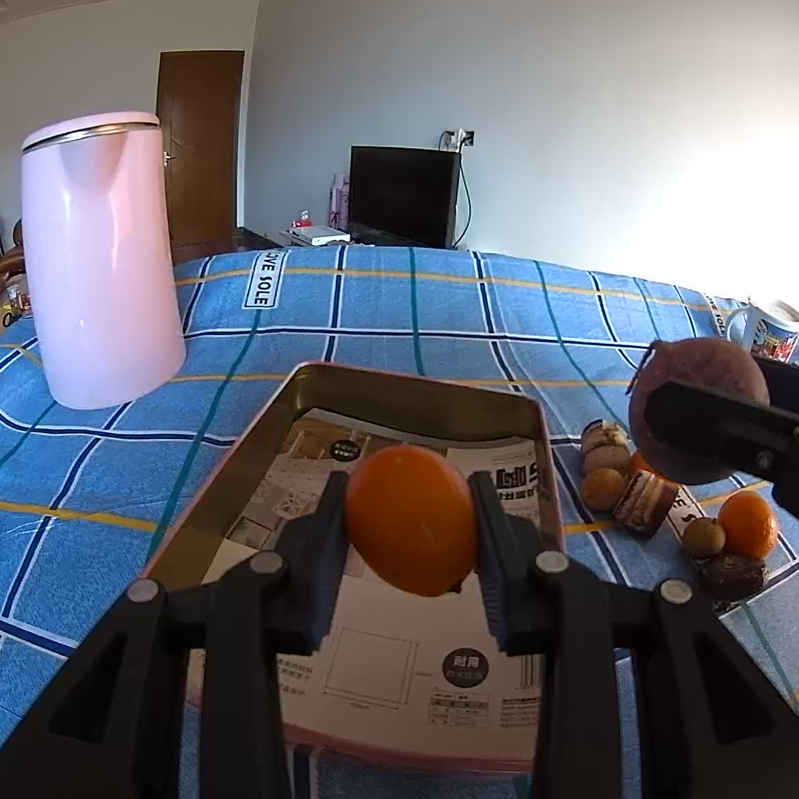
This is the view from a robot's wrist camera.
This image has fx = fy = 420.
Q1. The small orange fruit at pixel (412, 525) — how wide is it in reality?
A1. 3.2 centimetres.

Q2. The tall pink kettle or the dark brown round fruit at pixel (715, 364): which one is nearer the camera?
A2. The dark brown round fruit.

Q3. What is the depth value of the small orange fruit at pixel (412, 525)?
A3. 9.2 centimetres.

